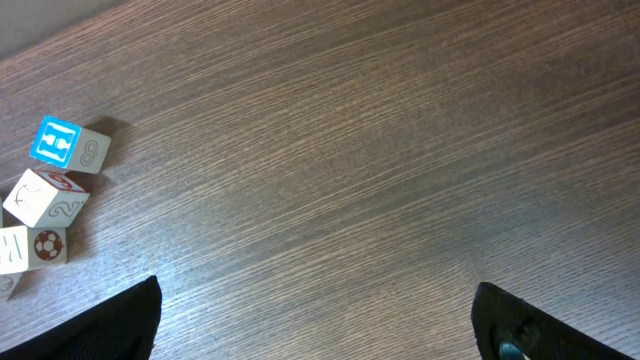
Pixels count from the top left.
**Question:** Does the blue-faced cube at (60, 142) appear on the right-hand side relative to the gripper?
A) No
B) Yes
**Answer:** A)

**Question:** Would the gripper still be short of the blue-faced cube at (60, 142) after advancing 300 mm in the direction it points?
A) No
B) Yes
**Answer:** A)

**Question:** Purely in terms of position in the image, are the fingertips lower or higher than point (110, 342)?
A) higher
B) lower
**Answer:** A)

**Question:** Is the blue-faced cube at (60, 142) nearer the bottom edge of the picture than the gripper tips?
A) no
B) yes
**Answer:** A)

